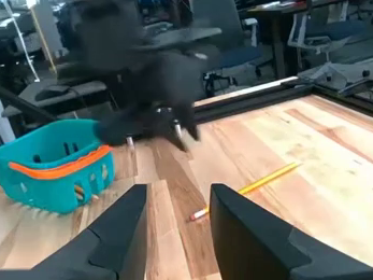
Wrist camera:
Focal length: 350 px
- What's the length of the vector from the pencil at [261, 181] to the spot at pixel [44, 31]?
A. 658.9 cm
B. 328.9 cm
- B
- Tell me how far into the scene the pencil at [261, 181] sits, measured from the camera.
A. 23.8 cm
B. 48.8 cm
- B
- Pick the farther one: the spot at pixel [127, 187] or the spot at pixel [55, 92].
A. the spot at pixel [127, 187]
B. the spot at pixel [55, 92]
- B
